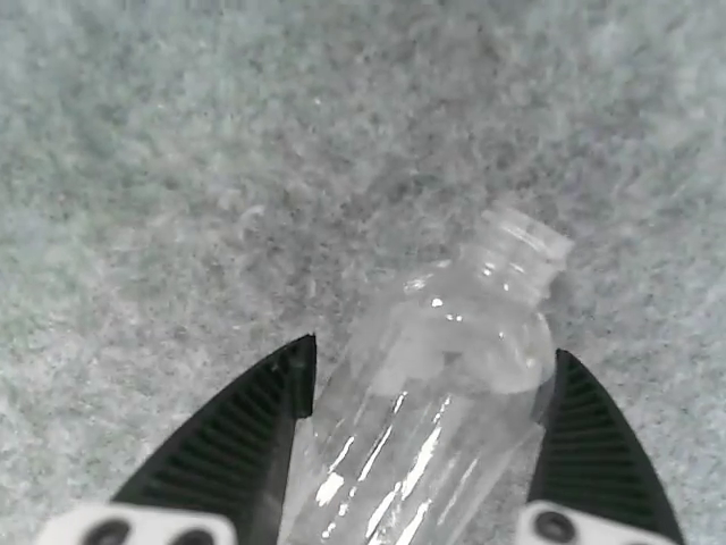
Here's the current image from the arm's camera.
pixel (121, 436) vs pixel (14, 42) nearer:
Pixel (14, 42).
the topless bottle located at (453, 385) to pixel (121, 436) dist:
9.5 cm.
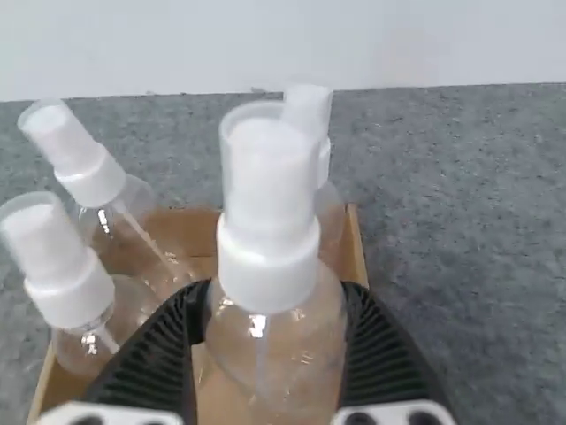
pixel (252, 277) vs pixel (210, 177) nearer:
Pixel (252, 277).
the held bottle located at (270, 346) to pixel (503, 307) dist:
20.7 cm.
